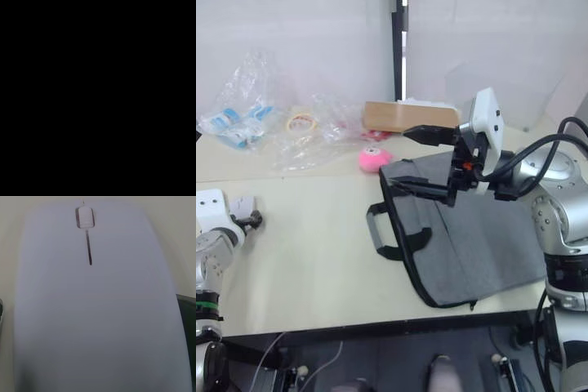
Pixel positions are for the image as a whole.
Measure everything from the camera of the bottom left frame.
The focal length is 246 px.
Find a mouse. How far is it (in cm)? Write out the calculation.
Pixel: (98, 320)
Opposite edges: (14, 316), (180, 316)
Apparent size = 180 - 14 = 166 px
Actual size ≈ 5.5 cm
Depth = focal length · actual size / apparent size = 246 · 5.5 / 166 = 8.2 cm
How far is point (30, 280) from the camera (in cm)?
8.8
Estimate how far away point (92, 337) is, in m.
0.07
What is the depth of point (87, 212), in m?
0.11
